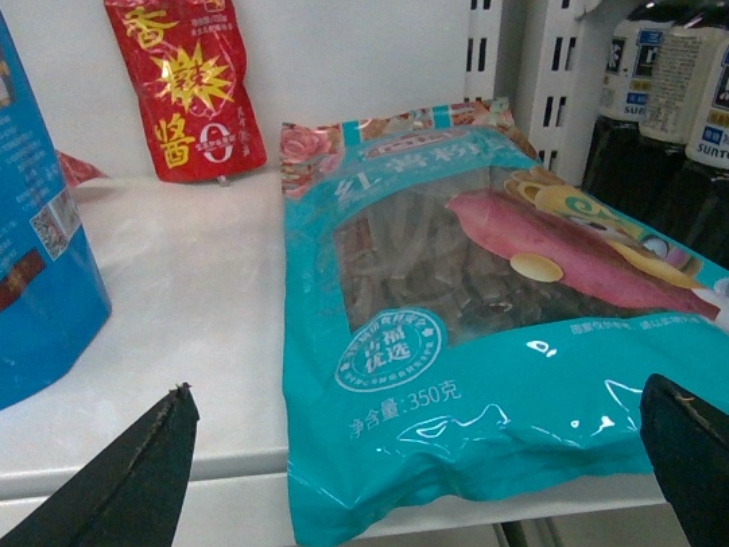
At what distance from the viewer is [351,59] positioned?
454 millimetres

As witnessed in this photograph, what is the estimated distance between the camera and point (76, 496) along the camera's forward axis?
7.0 cm

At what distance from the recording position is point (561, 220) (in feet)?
0.861

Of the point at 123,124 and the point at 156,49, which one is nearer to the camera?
the point at 156,49

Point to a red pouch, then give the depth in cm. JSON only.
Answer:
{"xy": [185, 73], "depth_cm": 42.6}

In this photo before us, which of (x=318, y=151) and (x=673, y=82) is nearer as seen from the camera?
(x=673, y=82)

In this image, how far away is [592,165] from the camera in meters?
0.480

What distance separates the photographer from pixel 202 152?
0.439 m

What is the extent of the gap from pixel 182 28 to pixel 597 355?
1.264 ft

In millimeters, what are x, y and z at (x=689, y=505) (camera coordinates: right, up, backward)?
(53, -38, -86)

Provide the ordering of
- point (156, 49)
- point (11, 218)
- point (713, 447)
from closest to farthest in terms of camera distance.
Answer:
point (713, 447), point (11, 218), point (156, 49)

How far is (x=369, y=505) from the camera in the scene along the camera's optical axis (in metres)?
0.158

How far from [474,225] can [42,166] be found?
0.649ft

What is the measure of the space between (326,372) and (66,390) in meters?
0.113

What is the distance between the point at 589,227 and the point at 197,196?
294 mm

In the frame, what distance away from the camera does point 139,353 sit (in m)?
0.248

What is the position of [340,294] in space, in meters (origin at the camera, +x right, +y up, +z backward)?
(-0.011, -0.010, -0.246)

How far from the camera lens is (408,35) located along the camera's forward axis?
1.492 feet

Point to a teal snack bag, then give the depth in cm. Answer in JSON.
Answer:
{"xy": [503, 317], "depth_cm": 19.9}
